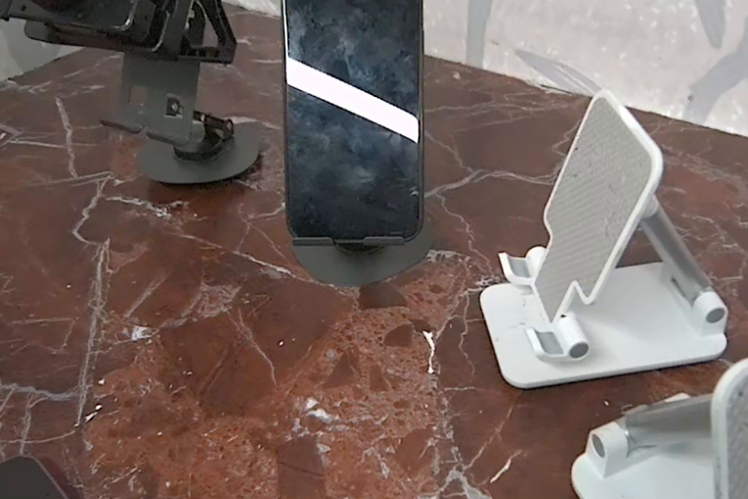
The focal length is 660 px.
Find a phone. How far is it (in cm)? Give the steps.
Location: (354, 98)
Edge pixels: (285, 86), (422, 84)
Apparent span = sqrt((422 - 285)^2 + (86 - 84)^2) = 137 px
True span: about 7.0 cm
Distance from the camera = focal length * true span / apparent span = 660 * 7.0 / 137 = 33.7 cm
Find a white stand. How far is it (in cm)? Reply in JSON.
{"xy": [603, 249], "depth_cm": 27.1}
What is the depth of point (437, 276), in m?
0.37
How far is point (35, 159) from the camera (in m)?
0.49
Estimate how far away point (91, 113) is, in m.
0.54
